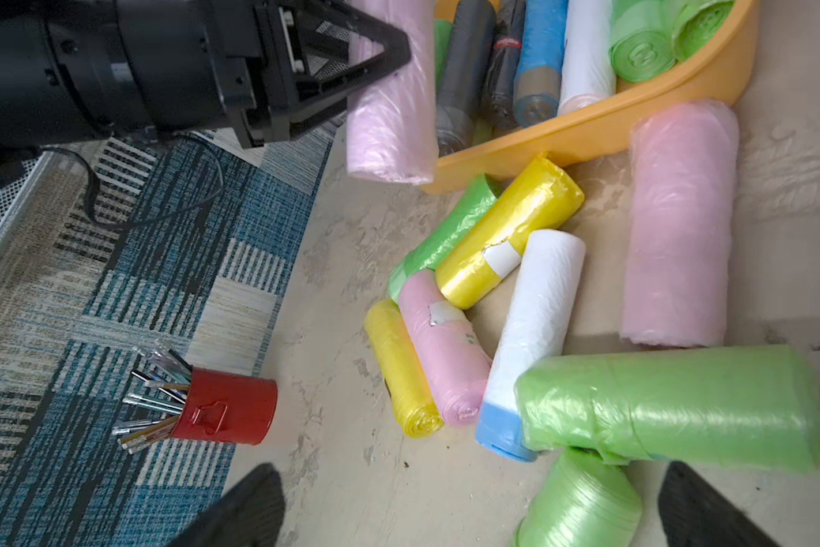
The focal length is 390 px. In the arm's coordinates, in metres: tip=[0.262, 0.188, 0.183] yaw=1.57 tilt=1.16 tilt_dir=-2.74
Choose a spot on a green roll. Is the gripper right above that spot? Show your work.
Green roll: at (670, 399)
Where the gripper would land: (692, 509)
Error right in the image ≈ 0.016 m, after correcting for the viewing angle (in raw pixels, the point is left of the landing spot)
Error up in the image ≈ 0.041 m
Image right, in the arm's axes = (cos(yaw), sin(yaw)) = (cos(1.57), sin(1.57)) = (0.001, 1.000)
Image up, in the arm's axes = (-sin(yaw), cos(yaw)) = (-1.000, 0.001)
Move = error right × image right + error up × image up = 0.016 × (0.001, 1.000) + 0.041 × (-1.000, 0.001) = (-0.041, 0.016) m
New position = tip + move = (0.262, 0.188) + (-0.041, 0.016) = (0.221, 0.204) m
Distance to move = √((-0.041)² + 0.016²) = 0.044 m
Lined up (within 0.02 m)? 0.044 ≥ 0.02, so no
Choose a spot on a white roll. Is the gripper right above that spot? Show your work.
White roll: at (539, 310)
Where the gripper would land: (692, 509)
Error right in the image ≈ -0.056 m
Error up in the image ≈ 0.111 m
Image right, in the arm's axes = (cos(yaw), sin(yaw)) = (cos(1.57), sin(1.57)) = (0.001, 1.000)
Image up, in the arm's axes = (-sin(yaw), cos(yaw)) = (-1.000, 0.001)
Move = error right × image right + error up × image up = -0.056 × (0.001, 1.000) + 0.111 × (-1.000, 0.001) = (-0.111, -0.056) m
New position = tip + move = (0.262, 0.188) + (-0.111, -0.056) = (0.151, 0.132) m
Distance to move = √((-0.111)² + (-0.056)²) = 0.124 m
Lined up (within 0.02 m)? 0.124 ≥ 0.02, so no
